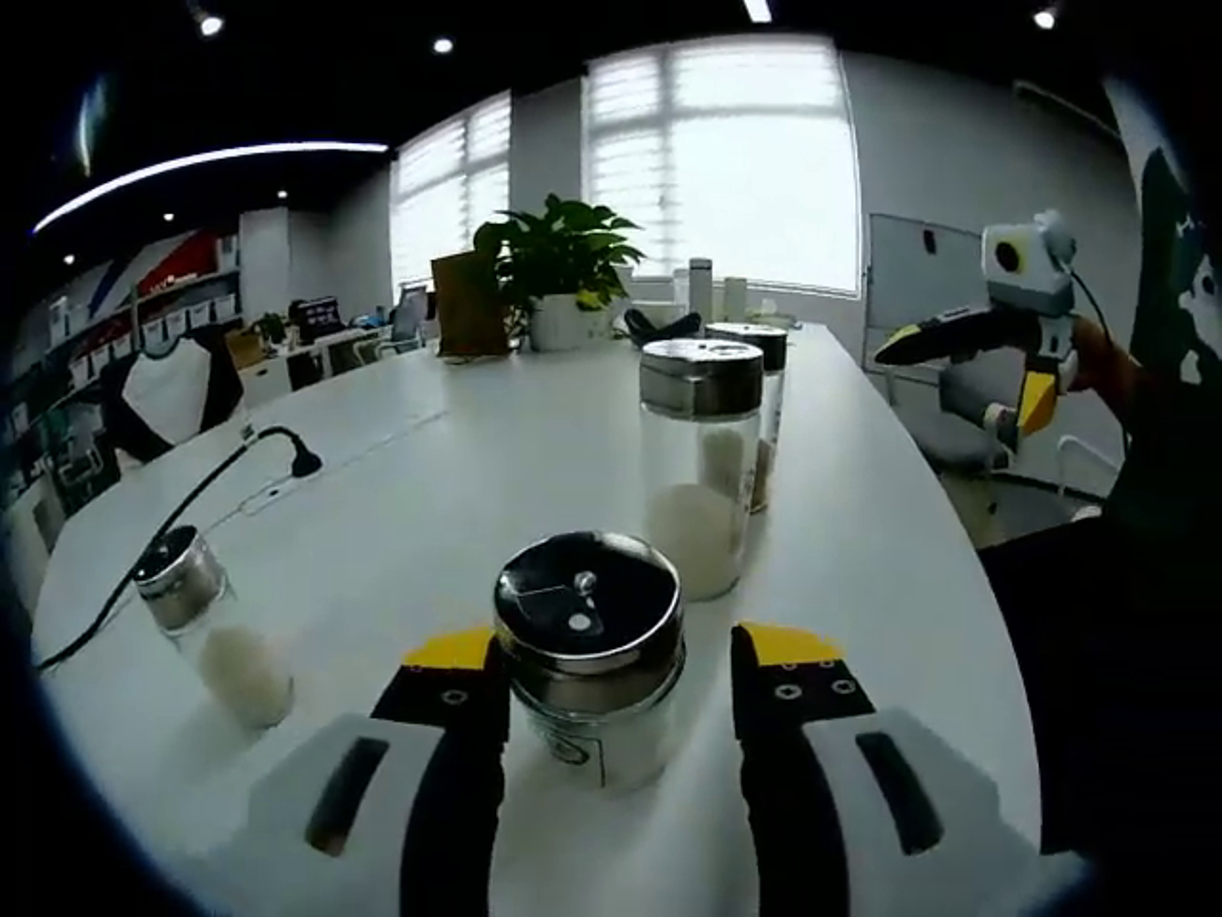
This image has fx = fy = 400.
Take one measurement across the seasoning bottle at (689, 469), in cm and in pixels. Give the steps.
True span ≈ 4.8 cm
Opposite edges: (644, 467), (753, 473)
Apparent span = √((753 − 644)² + (473 − 467)²) = 109 px
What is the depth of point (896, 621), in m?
0.161
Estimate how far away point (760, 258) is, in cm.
202.3
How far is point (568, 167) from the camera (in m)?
2.221
